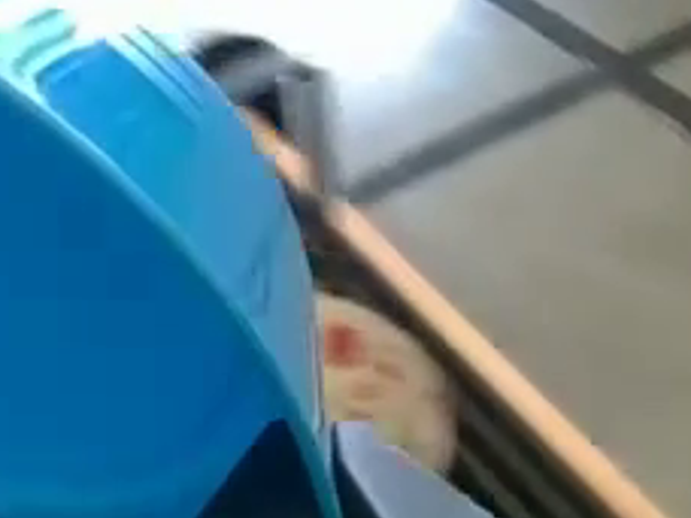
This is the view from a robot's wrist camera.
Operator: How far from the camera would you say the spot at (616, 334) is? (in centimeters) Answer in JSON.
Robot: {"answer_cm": 151.5}
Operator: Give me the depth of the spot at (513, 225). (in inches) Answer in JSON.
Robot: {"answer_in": 67.0}
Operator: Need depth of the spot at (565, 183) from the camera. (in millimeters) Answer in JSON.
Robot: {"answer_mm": 1772}
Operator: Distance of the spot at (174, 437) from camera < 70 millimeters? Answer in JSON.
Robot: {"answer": false}
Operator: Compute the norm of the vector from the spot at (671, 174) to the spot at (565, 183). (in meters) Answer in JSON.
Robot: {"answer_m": 0.181}
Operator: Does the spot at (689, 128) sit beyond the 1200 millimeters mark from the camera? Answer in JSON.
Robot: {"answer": true}
